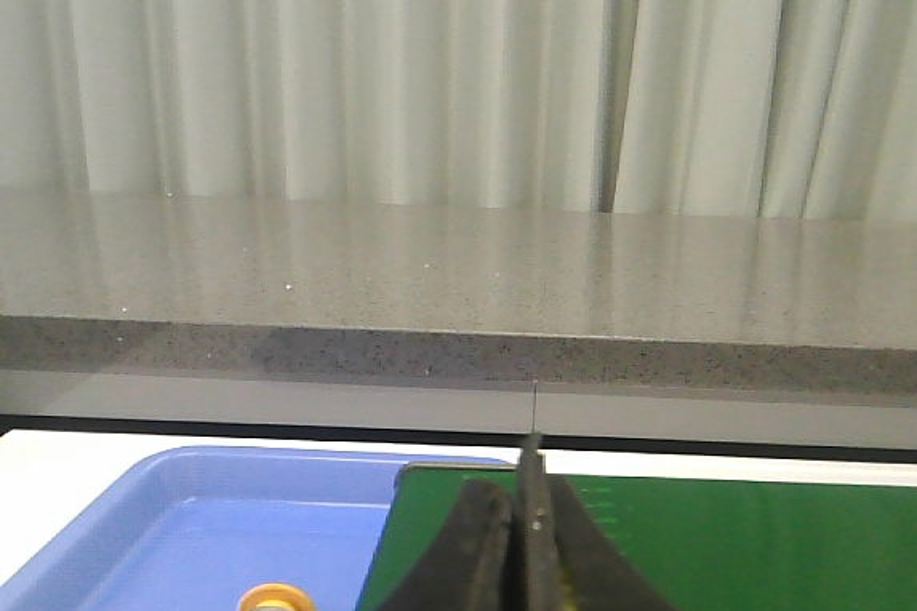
1. Name the horizontal side of the blue tray at (130, 544), as seen in the picture, where the gripper is.
Right.
2. Would going 20in forward take the gripper's fingertips beyond the blue tray at (130, 544)?
Yep.
